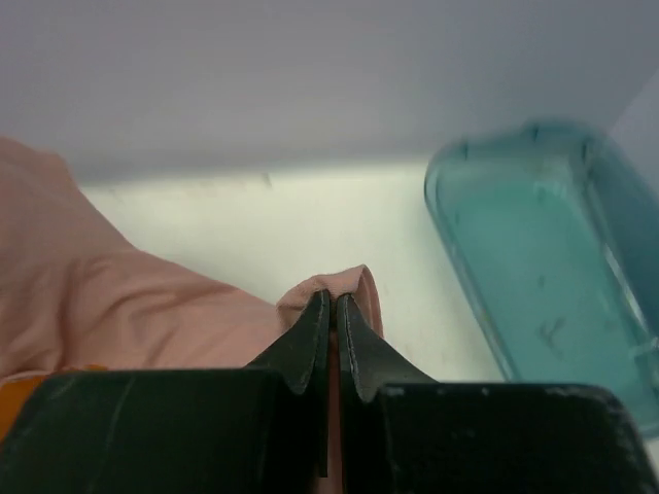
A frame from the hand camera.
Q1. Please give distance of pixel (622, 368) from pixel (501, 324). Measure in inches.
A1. 5.5 in

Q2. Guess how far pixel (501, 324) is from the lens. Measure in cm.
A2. 47.3 cm

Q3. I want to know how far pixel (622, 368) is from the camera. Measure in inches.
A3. 17.8 in

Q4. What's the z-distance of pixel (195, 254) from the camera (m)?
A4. 0.521 m

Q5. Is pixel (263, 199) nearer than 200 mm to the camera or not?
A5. no

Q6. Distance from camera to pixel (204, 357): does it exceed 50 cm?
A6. no

